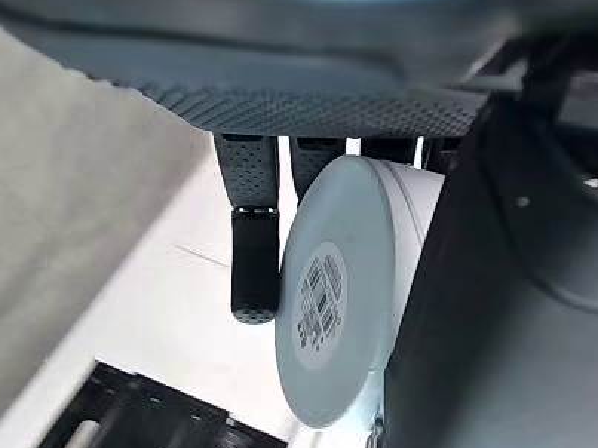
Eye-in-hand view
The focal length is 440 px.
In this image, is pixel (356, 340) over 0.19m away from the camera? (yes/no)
No.

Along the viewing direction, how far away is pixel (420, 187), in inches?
3.6in.

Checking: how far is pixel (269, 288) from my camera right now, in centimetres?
13.9cm.

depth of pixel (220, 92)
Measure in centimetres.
8.4cm.

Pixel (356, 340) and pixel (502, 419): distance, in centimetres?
3.9cm.

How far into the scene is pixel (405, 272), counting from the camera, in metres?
0.077m.

